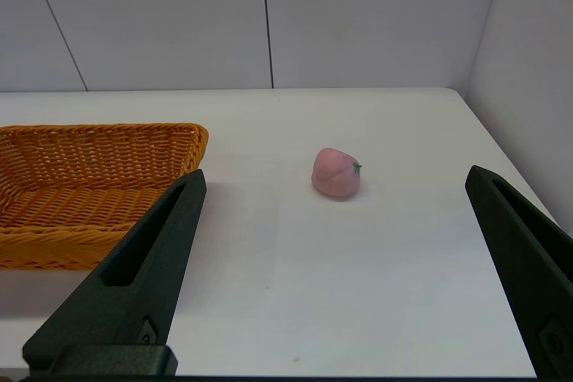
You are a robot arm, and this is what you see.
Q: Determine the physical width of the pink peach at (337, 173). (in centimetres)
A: ~5.4 cm
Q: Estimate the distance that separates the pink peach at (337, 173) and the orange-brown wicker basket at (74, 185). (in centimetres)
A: ~32.3 cm
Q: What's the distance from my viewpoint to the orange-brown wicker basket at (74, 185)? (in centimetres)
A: ~42.0 cm
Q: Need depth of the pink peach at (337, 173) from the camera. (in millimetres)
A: ~375 mm
